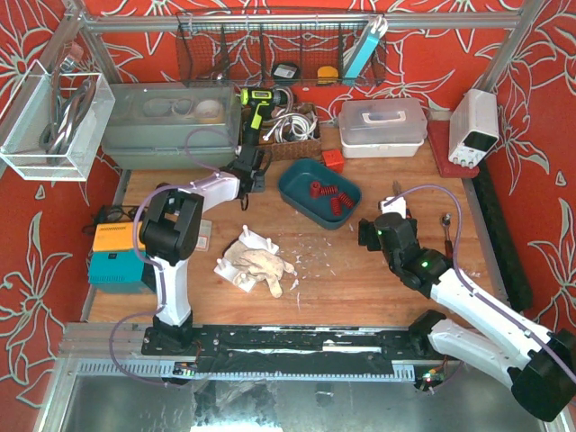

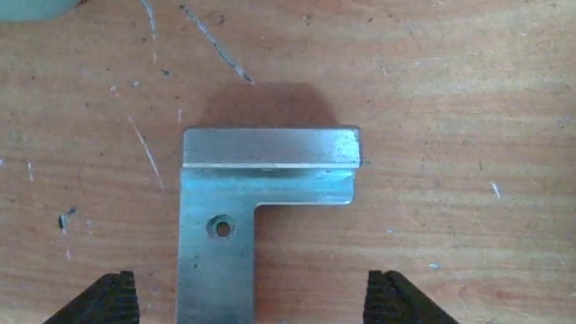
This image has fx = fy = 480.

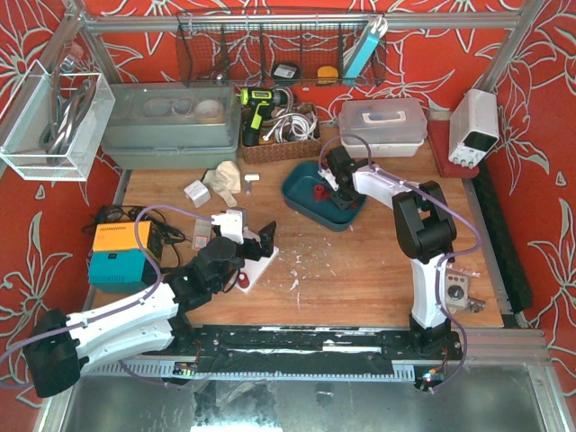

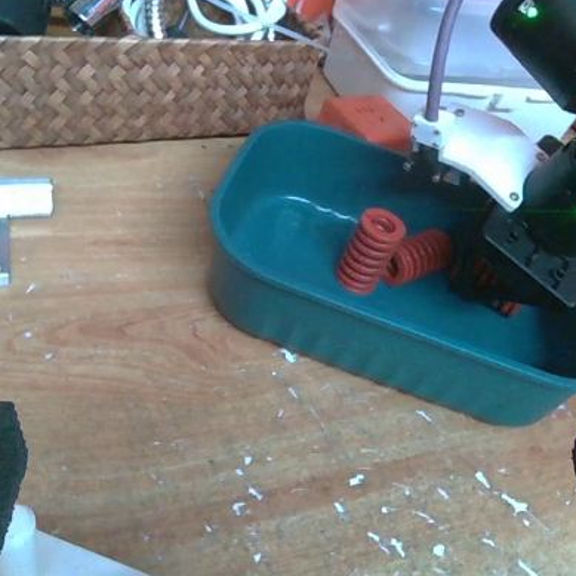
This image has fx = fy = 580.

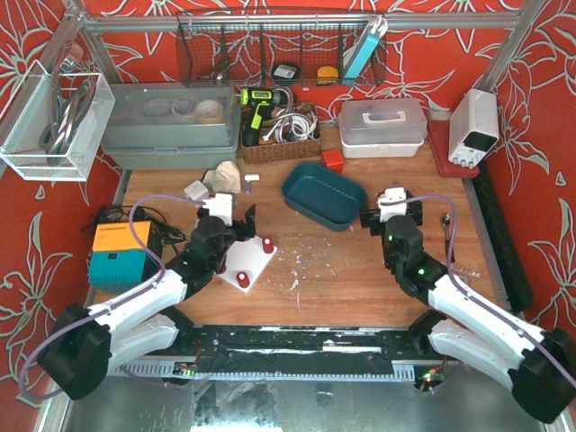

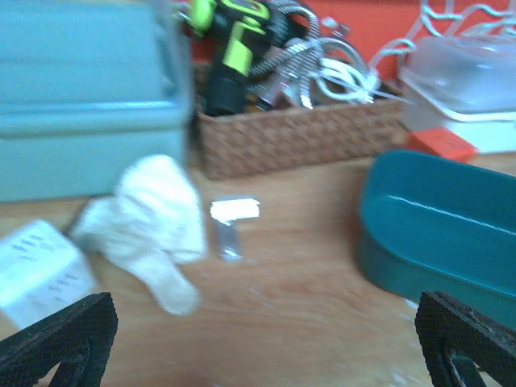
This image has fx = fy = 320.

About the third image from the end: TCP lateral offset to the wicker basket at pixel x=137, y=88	Left 115 millimeters.
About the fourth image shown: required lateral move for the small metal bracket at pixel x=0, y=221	Left.
